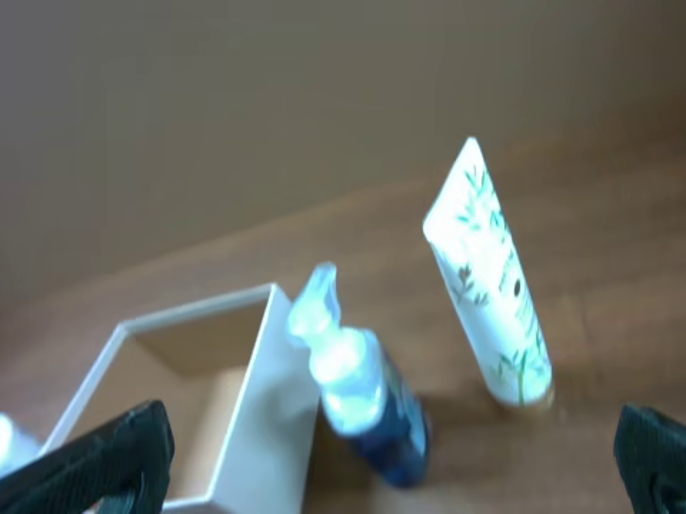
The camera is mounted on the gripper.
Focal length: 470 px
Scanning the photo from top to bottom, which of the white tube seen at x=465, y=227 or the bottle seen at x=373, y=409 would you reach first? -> the white tube
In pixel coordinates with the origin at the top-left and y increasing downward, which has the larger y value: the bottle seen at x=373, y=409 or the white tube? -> the bottle
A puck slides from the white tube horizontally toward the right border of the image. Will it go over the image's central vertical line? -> no
